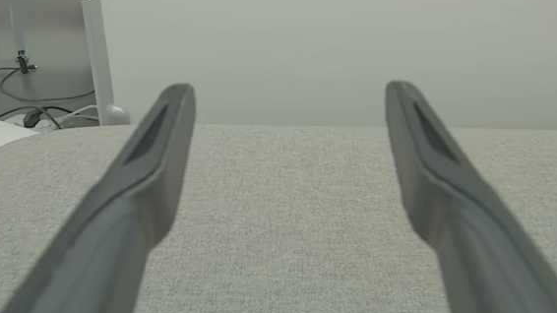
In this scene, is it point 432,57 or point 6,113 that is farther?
point 6,113

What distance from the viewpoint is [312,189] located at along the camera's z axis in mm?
381

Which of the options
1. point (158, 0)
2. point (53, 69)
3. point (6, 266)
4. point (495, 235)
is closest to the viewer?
point (495, 235)

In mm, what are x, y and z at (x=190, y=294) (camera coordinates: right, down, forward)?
(-52, 80, 300)

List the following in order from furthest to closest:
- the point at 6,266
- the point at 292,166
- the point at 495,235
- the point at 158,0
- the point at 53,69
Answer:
the point at 53,69 > the point at 158,0 > the point at 292,166 > the point at 6,266 > the point at 495,235

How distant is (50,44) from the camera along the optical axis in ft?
5.180

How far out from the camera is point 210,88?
2.077 ft

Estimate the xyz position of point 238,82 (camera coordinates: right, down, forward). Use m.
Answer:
(-0.052, -0.098, 0.627)

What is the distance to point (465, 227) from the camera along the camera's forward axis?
79 millimetres

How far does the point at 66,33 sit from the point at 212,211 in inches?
61.75

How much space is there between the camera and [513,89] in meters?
0.638

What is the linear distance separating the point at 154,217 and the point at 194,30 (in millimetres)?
535

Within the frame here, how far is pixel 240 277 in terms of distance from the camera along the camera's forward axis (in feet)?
1.019

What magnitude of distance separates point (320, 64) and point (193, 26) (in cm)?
17.0

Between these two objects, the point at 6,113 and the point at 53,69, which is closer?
the point at 6,113

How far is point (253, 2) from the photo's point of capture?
566 millimetres

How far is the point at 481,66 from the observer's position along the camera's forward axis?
2.029 ft

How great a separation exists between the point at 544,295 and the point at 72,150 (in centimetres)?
43.6

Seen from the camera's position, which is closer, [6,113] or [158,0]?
[158,0]

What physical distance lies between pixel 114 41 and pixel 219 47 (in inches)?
5.47

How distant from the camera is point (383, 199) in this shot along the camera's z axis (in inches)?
14.67

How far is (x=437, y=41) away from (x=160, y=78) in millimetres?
363

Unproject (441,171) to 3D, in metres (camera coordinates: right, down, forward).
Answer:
(0.028, 0.002, 0.086)
